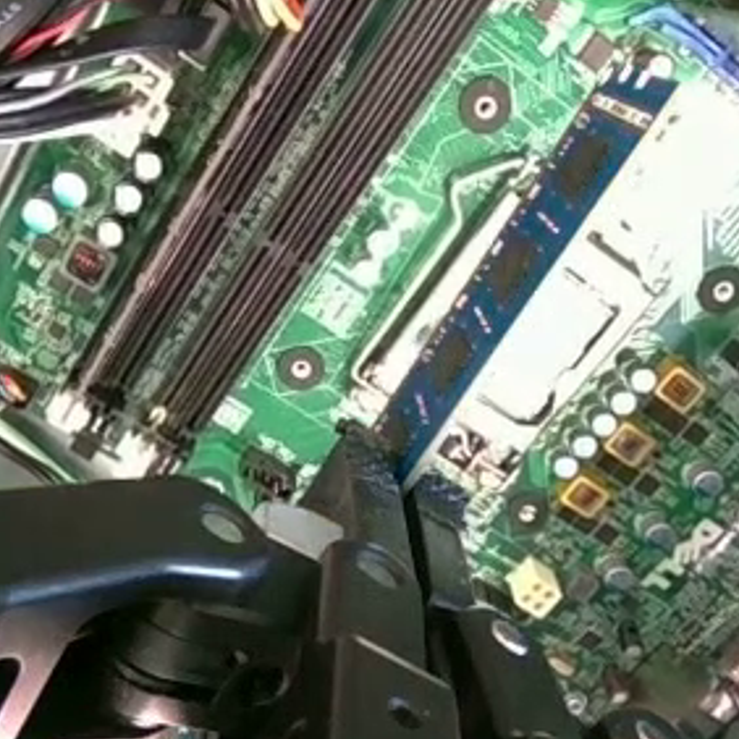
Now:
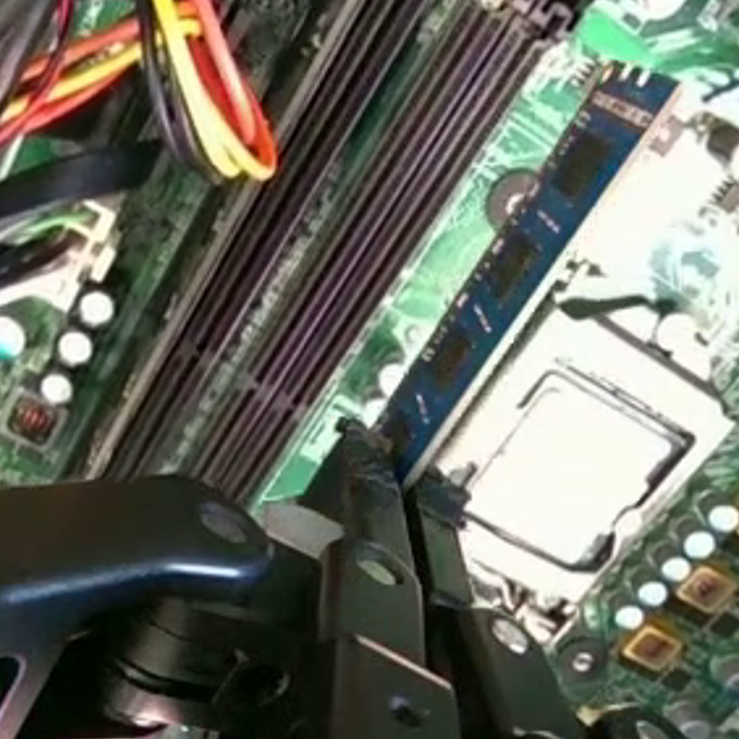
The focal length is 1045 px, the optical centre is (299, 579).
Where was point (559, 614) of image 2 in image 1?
[508, 464]
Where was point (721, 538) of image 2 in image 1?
[642, 400]
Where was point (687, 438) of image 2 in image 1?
[614, 310]
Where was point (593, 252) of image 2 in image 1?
[541, 146]
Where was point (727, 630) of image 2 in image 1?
[648, 489]
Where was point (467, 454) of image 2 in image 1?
[433, 313]
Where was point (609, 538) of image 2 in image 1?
[550, 396]
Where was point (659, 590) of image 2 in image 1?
[590, 443]
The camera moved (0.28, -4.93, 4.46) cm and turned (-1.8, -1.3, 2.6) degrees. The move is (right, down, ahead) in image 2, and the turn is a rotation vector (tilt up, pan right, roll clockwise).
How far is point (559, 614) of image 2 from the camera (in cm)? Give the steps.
Match in image 1: (508, 464)
Lens distortion: small
Without the rotation = (508, 464) rotated by (1.8, 1.3, -2.6) degrees = (527, 420)
Disparity in y = 420 - 614 = -194 px
Pixels from centre = 420 - 579 = -159 px
Depth = (focal length * move down - pixels from centre * move ahead) / disparity = (1045 * (-4.93) - (-159) * 4.46) / (-194) = (-5151.85 - (-709.14)) / (-194) = -4442.71 / (-194) = 22.9 cm
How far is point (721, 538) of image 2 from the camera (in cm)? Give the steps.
Match in image 1: (642, 400)
Lens distortion: small
Without the rotation = (642, 400) rotated by (1.8, 1.3, -2.6) degrees = (661, 348)
Disparity in y = 348 - 538 = -190 px
Pixels from centre = 348 - 579 = -231 px
Depth = (focal length * move down - pixels from centre * move ahead) / disparity = (1045 * (-4.93) - (-231) * 4.46) / (-190) = (-5151.85 - (-1030.26)) / (-190) = -4121.59 / (-190) = 21.7 cm
